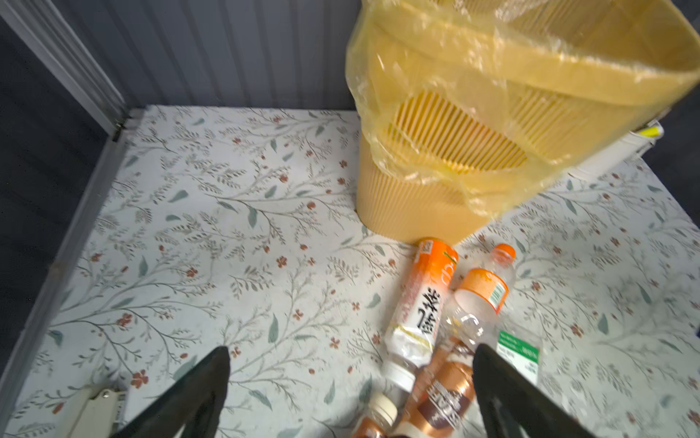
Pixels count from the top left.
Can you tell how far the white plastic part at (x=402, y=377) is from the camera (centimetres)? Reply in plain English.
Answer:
The camera is 28.5 cm from the white plastic part at (x=402, y=377).
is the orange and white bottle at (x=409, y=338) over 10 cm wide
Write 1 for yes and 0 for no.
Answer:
0
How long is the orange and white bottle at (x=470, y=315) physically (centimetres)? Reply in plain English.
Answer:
That's around 13.7 cm.
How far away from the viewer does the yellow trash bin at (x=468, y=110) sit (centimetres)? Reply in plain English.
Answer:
The yellow trash bin at (x=468, y=110) sits about 16.1 cm away.
